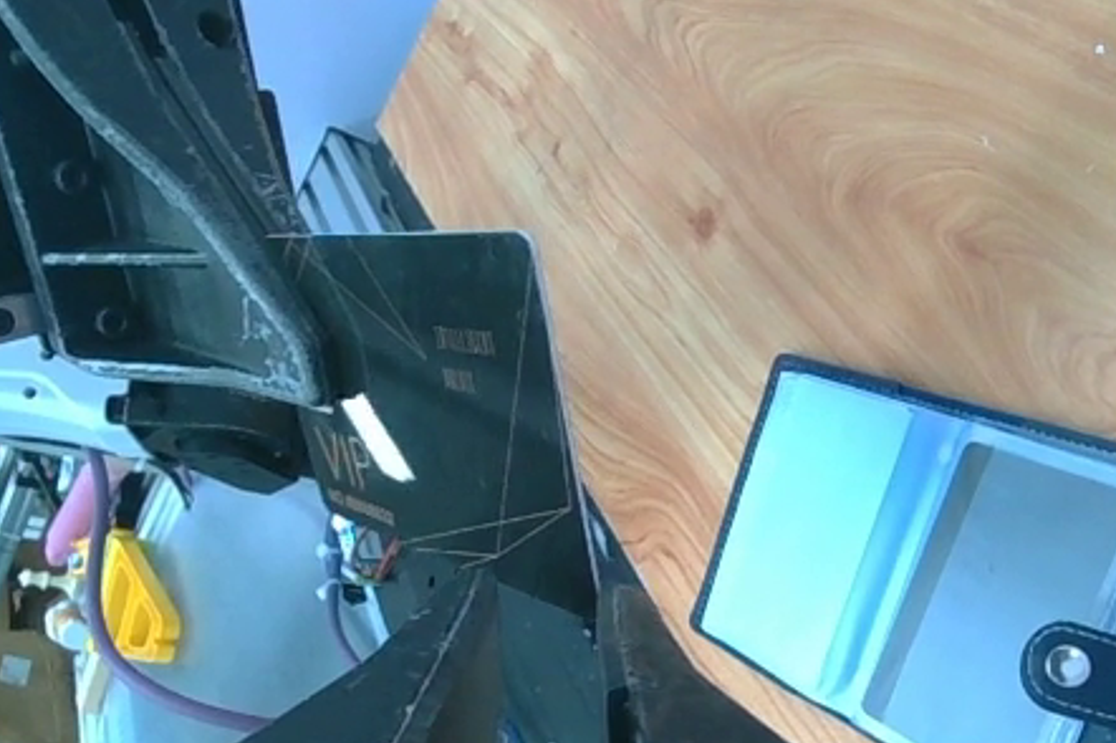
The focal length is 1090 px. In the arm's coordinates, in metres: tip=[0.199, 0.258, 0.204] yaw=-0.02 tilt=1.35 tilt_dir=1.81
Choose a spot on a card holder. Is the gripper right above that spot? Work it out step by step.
Card holder: pixel (958, 547)
Where the gripper would land: (1110, 703)
Gap right in the image: about -0.043 m
Gap up in the image: about 0.050 m
Image right, in the arm's axes = (cos(yaw), sin(yaw)) = (cos(-0.02), sin(-0.02)) = (1.000, -0.020)
Image up, in the arm's axes = (-sin(yaw), cos(yaw)) = (0.020, 1.000)
Move = gap right * image right + gap up * image up = -0.043 * (1.000, -0.020) + 0.050 * (0.020, 1.000) = (-0.042, 0.051) m
New position = tip + move = (0.199, 0.258) + (-0.042, 0.051) = (0.157, 0.309) m
Length of the move = sqrt((-0.042)^2 + 0.051^2) = 0.066 m
Lined up (within 0.02 m)? 0.066 >= 0.02, so no
